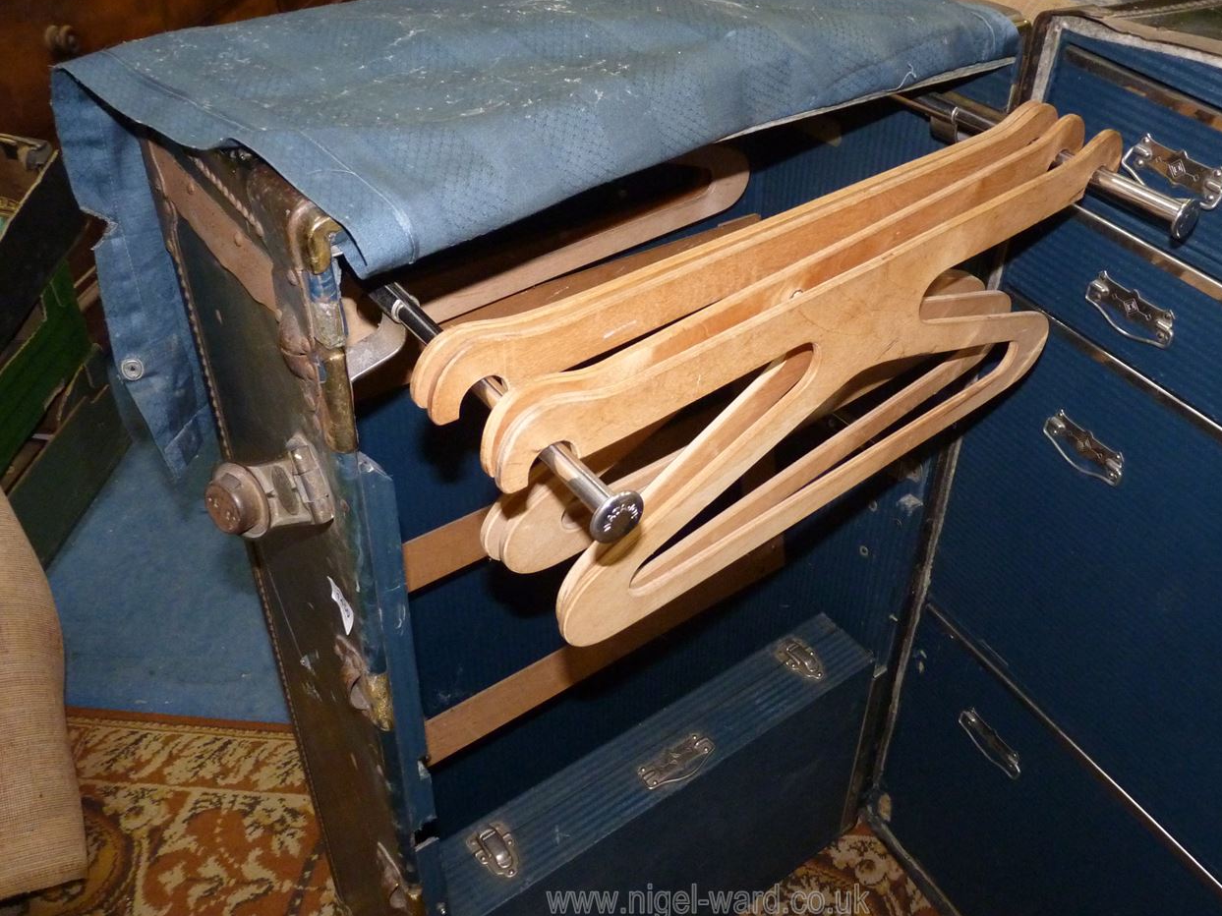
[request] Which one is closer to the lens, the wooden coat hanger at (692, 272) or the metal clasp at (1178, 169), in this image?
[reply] the wooden coat hanger
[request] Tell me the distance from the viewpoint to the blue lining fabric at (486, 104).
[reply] approx. 0.807 metres
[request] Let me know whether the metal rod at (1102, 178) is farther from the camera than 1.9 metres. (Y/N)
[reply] N
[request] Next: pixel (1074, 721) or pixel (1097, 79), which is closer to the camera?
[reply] pixel (1097, 79)
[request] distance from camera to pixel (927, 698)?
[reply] approx. 1.310 metres
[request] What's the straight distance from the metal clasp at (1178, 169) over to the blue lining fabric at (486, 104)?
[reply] approx. 0.421 metres
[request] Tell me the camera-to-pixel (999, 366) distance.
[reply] approx. 1.019 metres
